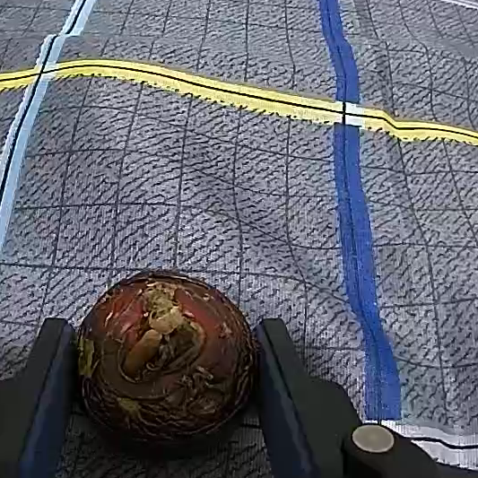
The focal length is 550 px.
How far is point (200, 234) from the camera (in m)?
0.147
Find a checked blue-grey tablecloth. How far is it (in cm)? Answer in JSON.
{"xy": [209, 125], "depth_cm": 17.3}
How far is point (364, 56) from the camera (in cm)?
19.9
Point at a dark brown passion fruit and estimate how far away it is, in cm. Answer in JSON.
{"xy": [169, 362], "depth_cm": 10.2}
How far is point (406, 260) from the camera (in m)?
0.141
